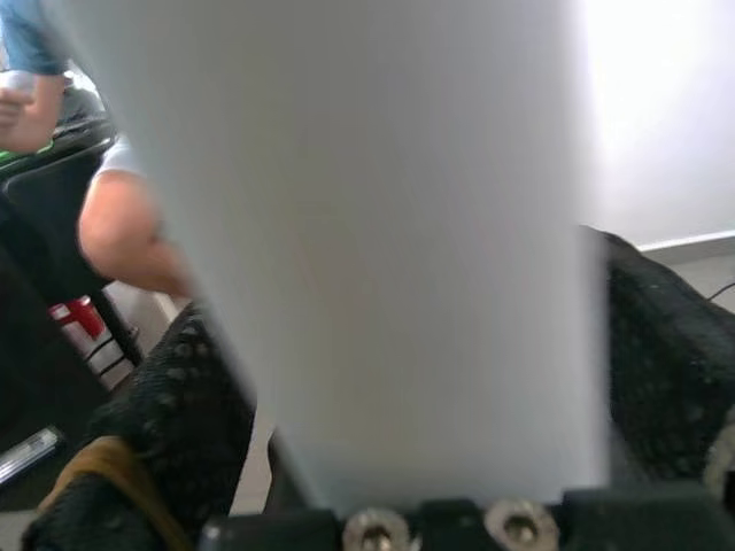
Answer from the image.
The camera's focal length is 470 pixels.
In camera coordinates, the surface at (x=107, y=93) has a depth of 5 cm.
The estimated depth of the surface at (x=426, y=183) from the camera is 5 cm.
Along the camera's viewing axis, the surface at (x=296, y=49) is 5 cm out.
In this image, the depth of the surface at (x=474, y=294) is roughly 6 cm.
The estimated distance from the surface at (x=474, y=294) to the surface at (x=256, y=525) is 4 cm.
